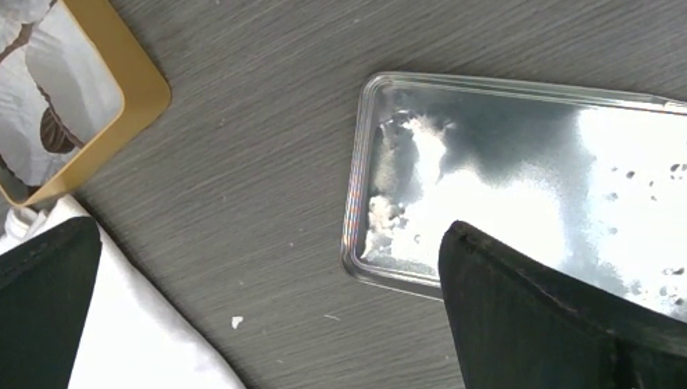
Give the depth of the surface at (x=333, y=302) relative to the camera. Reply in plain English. The surface at (x=333, y=302) is at a depth of 373 millimeters.
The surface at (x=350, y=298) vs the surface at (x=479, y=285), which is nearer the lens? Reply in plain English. Depth-wise, of the surface at (x=350, y=298) and the surface at (x=479, y=285), the nearer is the surface at (x=479, y=285).
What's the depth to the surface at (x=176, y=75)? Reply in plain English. The surface at (x=176, y=75) lies at roughly 365 millimeters from the camera.
